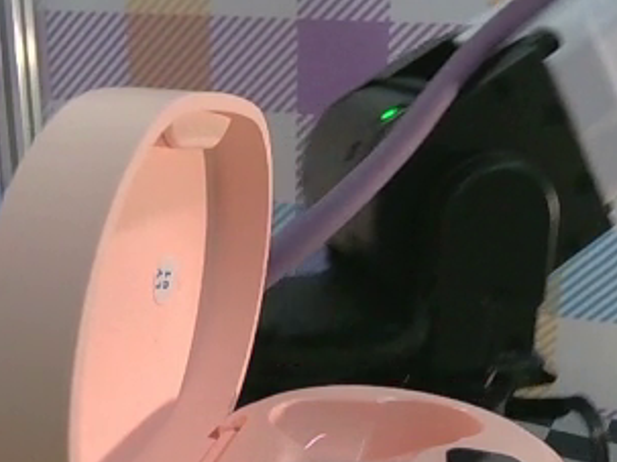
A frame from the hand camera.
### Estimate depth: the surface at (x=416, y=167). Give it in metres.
approximately 0.194 metres

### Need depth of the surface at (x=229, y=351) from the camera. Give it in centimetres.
approximately 12.4 centimetres

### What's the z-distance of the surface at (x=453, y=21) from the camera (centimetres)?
approximately 71.5 centimetres

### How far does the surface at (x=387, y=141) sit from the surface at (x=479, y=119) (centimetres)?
approximately 2.3 centimetres

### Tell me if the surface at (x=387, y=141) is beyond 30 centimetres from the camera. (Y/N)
N

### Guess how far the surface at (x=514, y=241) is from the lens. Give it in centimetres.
approximately 19.3 centimetres

